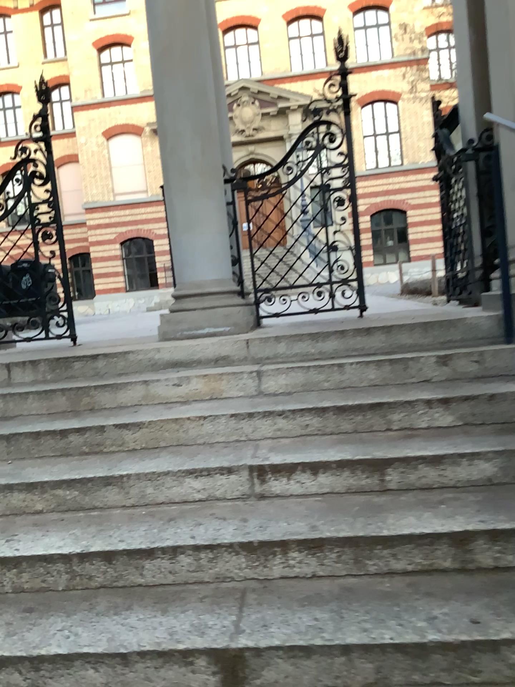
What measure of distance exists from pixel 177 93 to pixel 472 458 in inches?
109

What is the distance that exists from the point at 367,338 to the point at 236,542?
4.91 ft

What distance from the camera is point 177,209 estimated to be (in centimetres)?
357

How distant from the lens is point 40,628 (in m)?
1.67

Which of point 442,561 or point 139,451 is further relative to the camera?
point 139,451

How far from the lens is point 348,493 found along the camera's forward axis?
6.75 feet

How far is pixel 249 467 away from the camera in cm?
219

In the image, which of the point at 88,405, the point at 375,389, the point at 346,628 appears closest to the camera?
the point at 346,628

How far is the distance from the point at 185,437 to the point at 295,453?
51 cm

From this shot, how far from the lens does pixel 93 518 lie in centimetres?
209

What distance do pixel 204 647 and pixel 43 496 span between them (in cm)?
102

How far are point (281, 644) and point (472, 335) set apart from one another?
196 cm

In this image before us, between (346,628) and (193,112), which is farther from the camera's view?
(193,112)

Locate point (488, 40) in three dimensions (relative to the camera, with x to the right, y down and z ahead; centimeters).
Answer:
(145, -185, 356)

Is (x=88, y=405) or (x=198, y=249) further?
(x=198, y=249)

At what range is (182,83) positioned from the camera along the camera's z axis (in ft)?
11.7

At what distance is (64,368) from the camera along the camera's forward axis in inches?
128

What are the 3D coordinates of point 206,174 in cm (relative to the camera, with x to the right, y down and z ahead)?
(-32, -102, 361)

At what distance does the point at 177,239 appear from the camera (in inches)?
142

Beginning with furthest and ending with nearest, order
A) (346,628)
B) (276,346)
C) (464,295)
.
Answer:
(464,295), (276,346), (346,628)

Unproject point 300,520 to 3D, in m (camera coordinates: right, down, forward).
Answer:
(0.14, 0.61, 1.87)

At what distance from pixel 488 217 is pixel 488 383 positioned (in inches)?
72.9

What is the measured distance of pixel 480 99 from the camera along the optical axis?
148 inches
